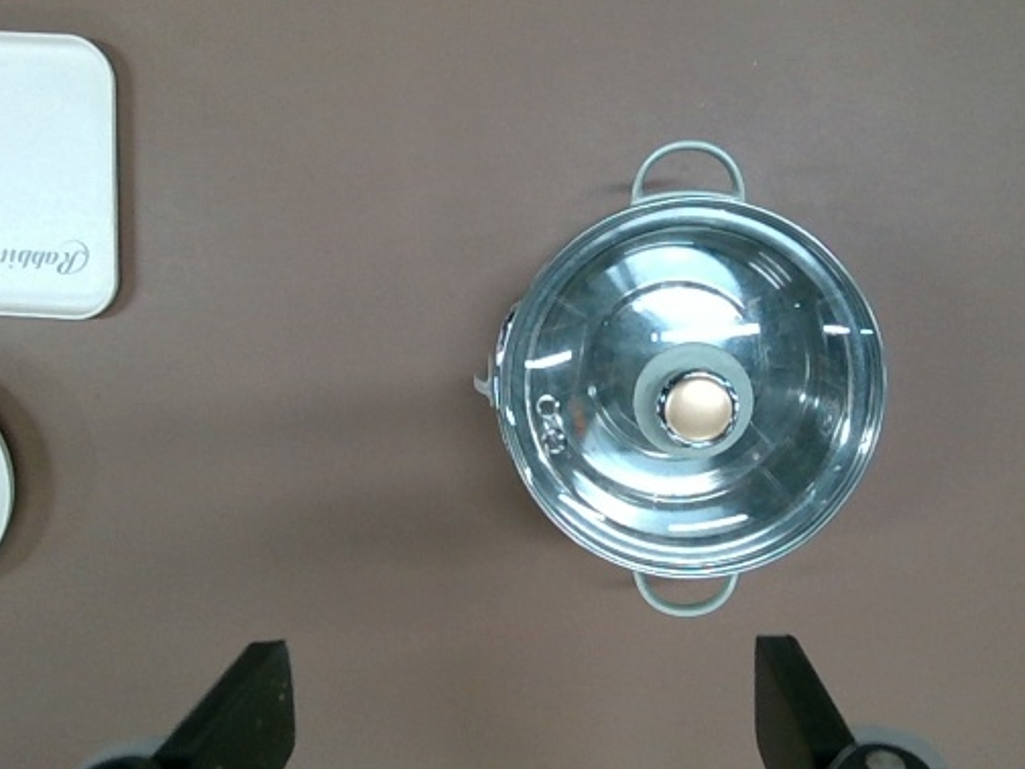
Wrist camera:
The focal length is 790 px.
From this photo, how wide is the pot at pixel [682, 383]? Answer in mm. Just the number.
249
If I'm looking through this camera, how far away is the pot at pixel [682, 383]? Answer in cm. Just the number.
46.2
